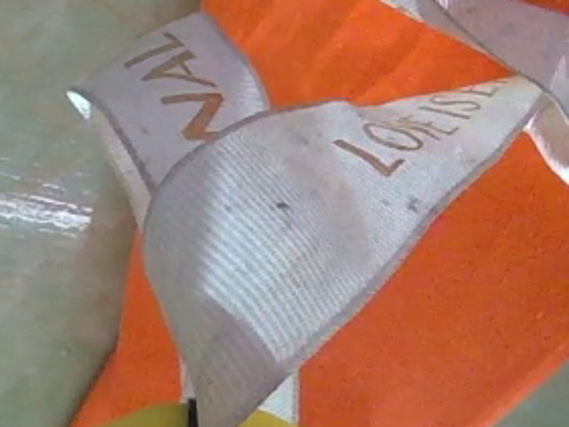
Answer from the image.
Q1. Which of the surface at <436, 71> and the surface at <543, 245> is the camera farther from?
A1. surface at <543, 245>

Q2. Which is farther away in this picture, the surface at <177, 272> or the surface at <45, 318>?
A2. surface at <45, 318>

Q3. How far into the scene is the surface at <531, 425>, counting from the camera in inches?
A3. 15.3

Q4. Which one's nearer, the surface at <61, 61> or the surface at <33, 304>?
A4. surface at <61, 61>

